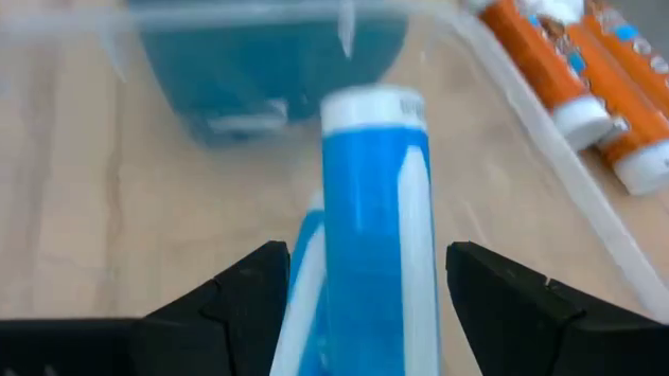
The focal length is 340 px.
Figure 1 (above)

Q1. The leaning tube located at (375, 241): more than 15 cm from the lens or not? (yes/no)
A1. No

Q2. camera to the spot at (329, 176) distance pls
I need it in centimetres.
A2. Approximately 12.1 cm

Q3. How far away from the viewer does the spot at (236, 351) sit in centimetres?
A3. Approximately 6.3 cm

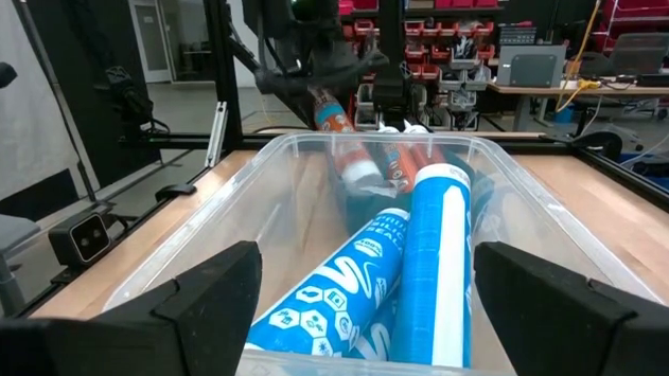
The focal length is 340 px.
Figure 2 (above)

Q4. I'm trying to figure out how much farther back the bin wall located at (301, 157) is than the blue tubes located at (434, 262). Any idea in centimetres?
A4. Approximately 12.1 cm

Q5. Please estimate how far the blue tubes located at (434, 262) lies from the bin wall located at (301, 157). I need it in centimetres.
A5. Approximately 16.9 cm

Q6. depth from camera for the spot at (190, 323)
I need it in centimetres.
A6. Approximately 6.3 cm

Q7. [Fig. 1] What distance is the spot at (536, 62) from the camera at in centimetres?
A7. Approximately 30.3 cm

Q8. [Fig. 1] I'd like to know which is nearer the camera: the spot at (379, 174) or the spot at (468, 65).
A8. The spot at (379, 174)

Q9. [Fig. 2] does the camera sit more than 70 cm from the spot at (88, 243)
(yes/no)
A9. No

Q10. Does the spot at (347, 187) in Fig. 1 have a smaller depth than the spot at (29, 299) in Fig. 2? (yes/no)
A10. Yes

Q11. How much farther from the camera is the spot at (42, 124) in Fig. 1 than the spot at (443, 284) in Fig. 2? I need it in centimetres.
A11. 6.5 cm

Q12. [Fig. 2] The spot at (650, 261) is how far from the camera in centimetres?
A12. Approximately 37.6 cm

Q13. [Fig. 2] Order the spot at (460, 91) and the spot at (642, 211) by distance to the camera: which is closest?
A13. The spot at (642, 211)

